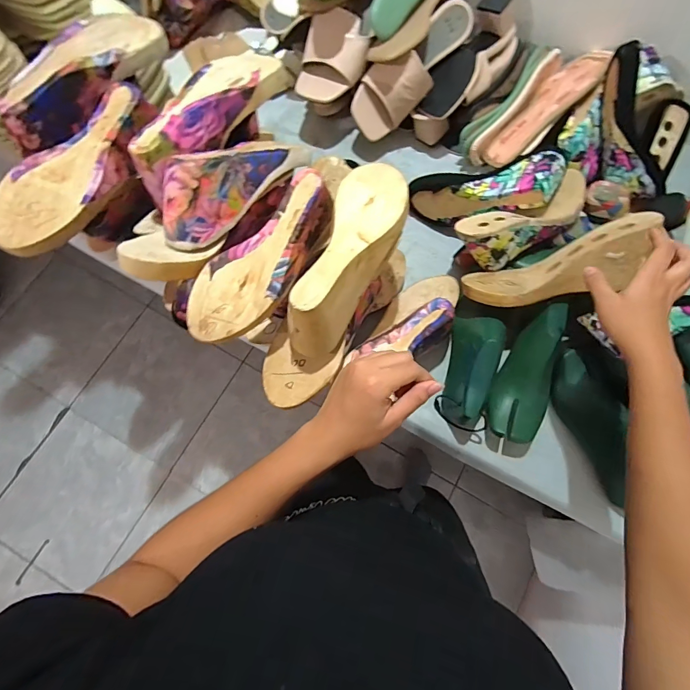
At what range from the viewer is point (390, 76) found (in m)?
0.598

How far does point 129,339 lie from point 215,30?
3.376 feet

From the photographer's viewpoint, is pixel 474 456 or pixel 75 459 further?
pixel 75 459

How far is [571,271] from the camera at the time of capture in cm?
47.5

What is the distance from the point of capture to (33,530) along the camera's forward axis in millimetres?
1326

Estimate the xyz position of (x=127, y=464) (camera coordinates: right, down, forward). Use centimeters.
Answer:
(-69.0, 37.9, 135.0)

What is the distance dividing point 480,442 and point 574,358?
0.178 m

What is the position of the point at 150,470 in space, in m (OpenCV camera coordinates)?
(-0.611, 0.393, 1.332)

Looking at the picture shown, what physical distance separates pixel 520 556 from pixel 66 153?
1.382 metres

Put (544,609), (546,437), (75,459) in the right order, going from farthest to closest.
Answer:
(75,459) > (544,609) > (546,437)

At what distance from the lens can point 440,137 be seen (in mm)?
661

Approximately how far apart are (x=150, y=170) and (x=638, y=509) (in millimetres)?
572

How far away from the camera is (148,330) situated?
1430 millimetres

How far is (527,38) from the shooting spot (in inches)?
25.56

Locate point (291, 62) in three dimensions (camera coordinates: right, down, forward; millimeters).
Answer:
(-96, -534, 716)

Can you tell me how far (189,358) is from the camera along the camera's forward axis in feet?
4.391

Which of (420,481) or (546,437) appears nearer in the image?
(546,437)

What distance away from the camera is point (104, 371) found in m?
1.430

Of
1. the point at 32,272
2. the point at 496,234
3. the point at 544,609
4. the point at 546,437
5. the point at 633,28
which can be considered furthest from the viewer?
the point at 32,272

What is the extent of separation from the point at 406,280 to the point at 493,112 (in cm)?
31.3

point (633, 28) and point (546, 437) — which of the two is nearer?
point (546, 437)

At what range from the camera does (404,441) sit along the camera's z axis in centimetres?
128.3

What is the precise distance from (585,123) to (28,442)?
5.716 feet
